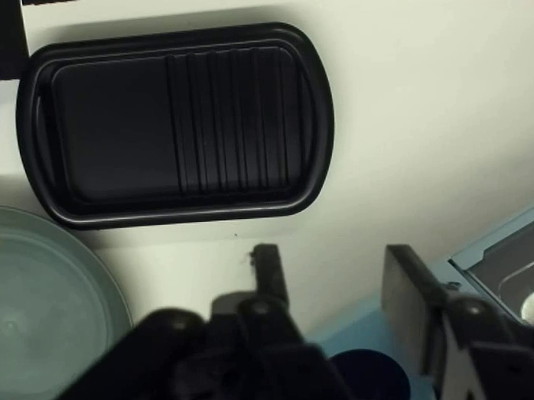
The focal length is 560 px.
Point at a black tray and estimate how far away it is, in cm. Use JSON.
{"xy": [174, 122], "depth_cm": 49.4}
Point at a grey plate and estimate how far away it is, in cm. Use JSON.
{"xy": [38, 285], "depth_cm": 53.8}
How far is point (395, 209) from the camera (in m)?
0.505
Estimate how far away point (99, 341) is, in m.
0.548
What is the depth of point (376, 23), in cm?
46.4
